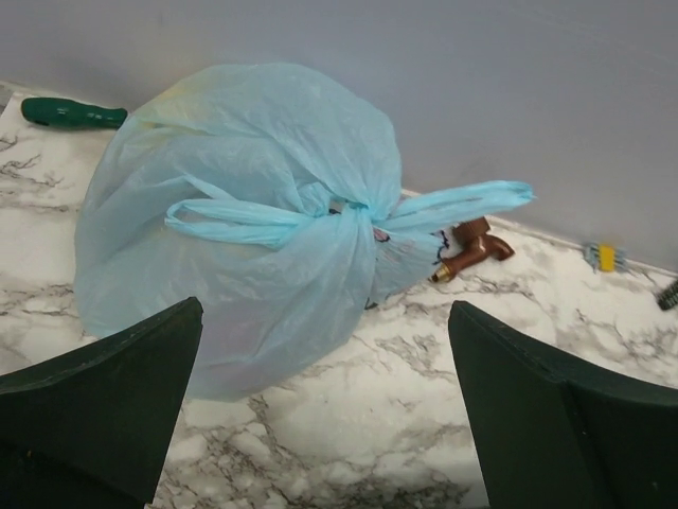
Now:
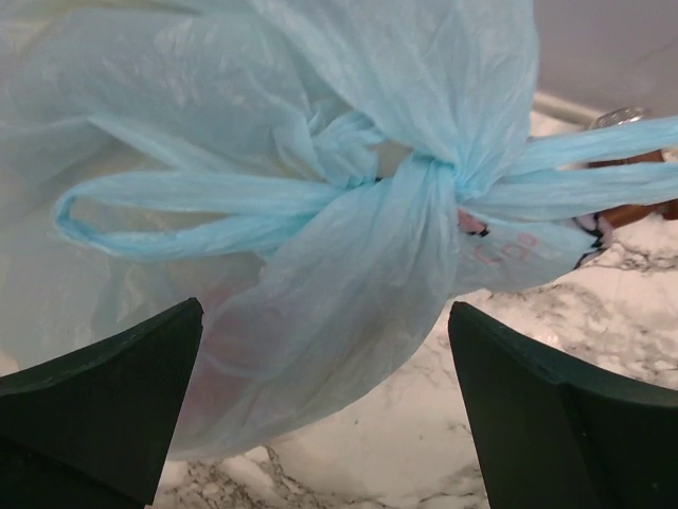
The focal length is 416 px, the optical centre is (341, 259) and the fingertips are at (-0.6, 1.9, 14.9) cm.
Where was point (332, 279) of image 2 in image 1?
[310, 260]
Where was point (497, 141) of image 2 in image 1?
[386, 193]
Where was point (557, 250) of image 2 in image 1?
[426, 245]
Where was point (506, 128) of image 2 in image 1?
[390, 188]
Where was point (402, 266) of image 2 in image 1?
[348, 255]
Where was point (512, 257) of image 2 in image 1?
[404, 252]
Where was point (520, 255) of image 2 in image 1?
[408, 250]
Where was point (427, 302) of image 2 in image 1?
[363, 279]
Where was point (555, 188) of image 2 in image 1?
[419, 215]
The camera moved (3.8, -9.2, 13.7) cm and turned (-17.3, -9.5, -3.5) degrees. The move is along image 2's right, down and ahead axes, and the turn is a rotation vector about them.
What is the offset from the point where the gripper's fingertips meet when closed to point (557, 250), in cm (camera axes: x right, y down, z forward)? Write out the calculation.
Same point in image 1: (426, 245)
Lens distortion: small
Without the rotation = (426, 245) rotated by (17.3, 9.5, 3.5) degrees = (514, 118)
Parallax in y = 118 - 250 = -132 px
Pixels from centre = 118 - 259 = -141 px
Depth = (focal length * move down - pixels from centre * move ahead) / parallax = (416 * (-9.2) - (-141) * 13.7) / (-132) = (-3827.2 - (-1931.7)) / (-132) = -1895.5 / (-132) = 14.4 cm
Right of the camera = (x - centre x) * depth / focal length = (557 - 341) * 14.4 / 416 = 7.5 cm
Down from the camera = (y - centre y) * depth / focal length = (250 - 259) * 14.4 / 416 = -0.3 cm
Offset = (right, down, depth) - fingertips = (7.5, -0.3, 14.4) - (-0.6, 1.9, 14.9) = (8.1, -2.2, -0.5) cm
Between the fingers? no
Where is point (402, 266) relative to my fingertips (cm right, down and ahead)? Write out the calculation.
Same point in image 1: (348, 255)
Lens distortion: small
Without the rotation = (348, 255) rotated by (17.3, 9.5, 3.5) degrees = (425, 126)
Parallax in y = 126 - 266 = -140 px
Pixels from centre = 126 - 259 = -133 px
Depth = (focal length * move down - pixels from centre * move ahead) / parallax = (416 * (-9.2) - (-133) * 13.7) / (-140) = (-3827.2 - (-1822.1)) / (-140) = -2005.1 / (-140) = 14.3 cm
Right of the camera = (x - centre x) * depth / focal length = (402 - 341) * 14.3 / 416 = 2.1 cm
Down from the camera = (y - centre y) * depth / focal length = (266 - 259) * 14.3 / 416 = 0.2 cm
Offset = (right, down, depth) - fingertips = (2.1, 0.2, 14.3) - (-0.6, 1.9, 14.9) = (2.7, -1.7, -0.6) cm
Between the fingers? maybe
